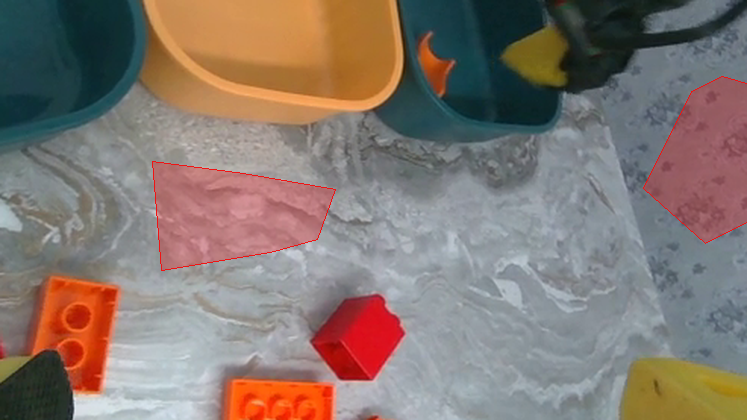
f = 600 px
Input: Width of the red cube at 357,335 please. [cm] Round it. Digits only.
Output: 4
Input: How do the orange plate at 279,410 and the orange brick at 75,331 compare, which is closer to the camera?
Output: orange brick
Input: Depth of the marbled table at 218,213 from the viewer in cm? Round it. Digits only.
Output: 34
